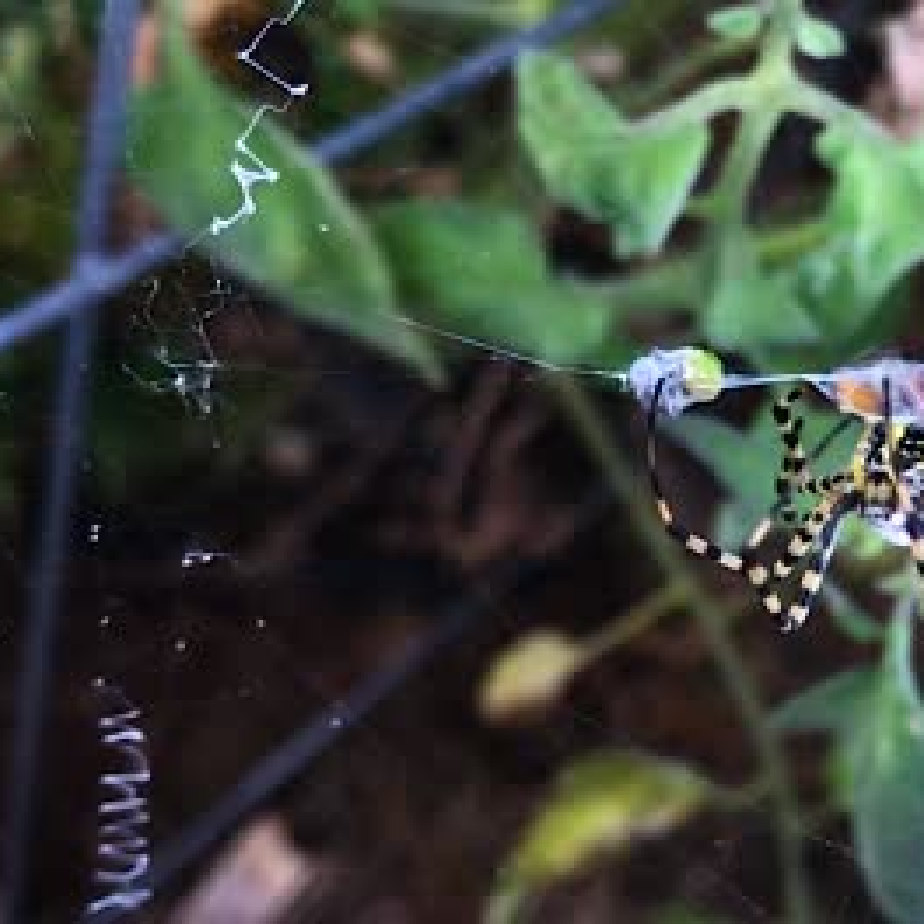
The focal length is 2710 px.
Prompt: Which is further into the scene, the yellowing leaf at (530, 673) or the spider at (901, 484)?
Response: The yellowing leaf is further away.

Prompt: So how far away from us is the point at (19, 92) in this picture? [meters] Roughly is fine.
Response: 0.35 m or so.

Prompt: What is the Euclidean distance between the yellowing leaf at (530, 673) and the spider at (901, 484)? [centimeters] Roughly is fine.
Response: It's about 8 cm.

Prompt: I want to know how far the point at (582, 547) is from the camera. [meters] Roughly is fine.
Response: Roughly 0.43 m.

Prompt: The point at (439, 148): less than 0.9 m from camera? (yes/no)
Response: yes

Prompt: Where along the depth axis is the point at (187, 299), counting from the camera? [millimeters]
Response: The depth is 330 mm.

